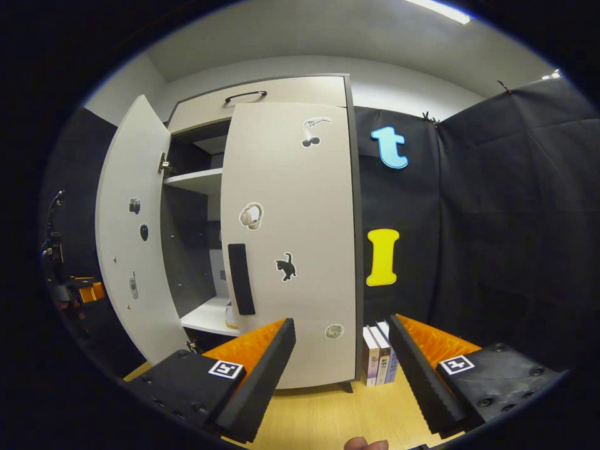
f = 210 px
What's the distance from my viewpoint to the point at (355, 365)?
38.3 cm, roughly.
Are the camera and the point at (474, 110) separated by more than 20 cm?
yes
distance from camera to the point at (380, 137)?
89.1 cm or so.
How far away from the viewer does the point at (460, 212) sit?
Around 77.7 cm.
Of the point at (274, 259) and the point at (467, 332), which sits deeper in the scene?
That would be the point at (467, 332).
